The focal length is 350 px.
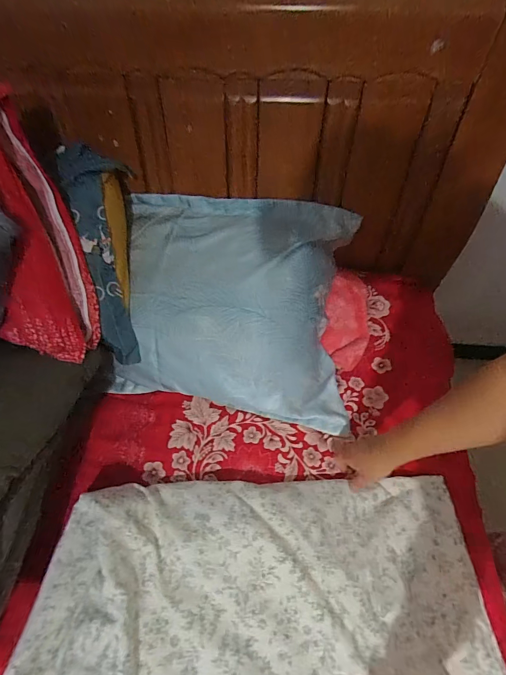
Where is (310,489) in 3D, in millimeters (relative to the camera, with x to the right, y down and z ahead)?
(102, 269, 612)

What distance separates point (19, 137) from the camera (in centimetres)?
58.0

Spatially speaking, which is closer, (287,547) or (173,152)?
(287,547)

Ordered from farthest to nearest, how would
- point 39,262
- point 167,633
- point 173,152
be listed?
point 173,152
point 39,262
point 167,633

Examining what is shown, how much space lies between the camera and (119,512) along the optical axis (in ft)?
1.78

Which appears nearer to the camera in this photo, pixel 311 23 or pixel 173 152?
pixel 311 23

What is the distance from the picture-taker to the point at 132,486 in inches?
23.90

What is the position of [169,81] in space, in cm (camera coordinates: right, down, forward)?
(-15.6, -47.6, 64.5)

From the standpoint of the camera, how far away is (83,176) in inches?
25.58

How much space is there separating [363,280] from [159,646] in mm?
827

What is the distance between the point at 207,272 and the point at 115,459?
1.323 ft

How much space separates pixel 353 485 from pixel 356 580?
5.44 inches

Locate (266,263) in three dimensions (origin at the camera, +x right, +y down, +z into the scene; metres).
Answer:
(0.027, -0.148, 0.695)

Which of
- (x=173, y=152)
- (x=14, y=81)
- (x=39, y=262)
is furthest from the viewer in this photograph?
(x=173, y=152)

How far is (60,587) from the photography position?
525 millimetres

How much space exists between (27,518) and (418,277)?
39.04 inches

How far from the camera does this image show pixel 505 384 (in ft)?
1.28

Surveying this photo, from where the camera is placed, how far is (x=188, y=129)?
739 mm

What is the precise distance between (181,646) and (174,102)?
3.025ft

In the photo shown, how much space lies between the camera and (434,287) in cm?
92.8

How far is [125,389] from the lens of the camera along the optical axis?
749 millimetres

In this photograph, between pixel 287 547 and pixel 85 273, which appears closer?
pixel 287 547

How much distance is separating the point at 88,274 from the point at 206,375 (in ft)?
0.95
